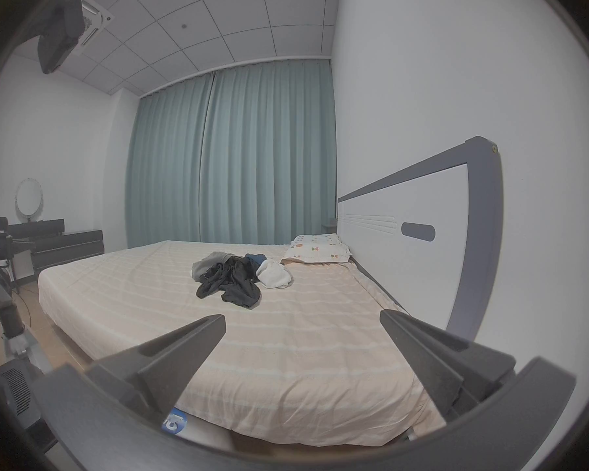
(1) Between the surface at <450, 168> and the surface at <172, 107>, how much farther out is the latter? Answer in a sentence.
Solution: My estimate is 1.576m.
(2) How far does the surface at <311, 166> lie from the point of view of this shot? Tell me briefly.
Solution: Depth: 1.876m.
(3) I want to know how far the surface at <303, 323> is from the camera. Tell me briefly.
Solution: 0.455m or so.
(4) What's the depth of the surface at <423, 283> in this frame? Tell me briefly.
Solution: Roughly 0.358m from the viewpoint.
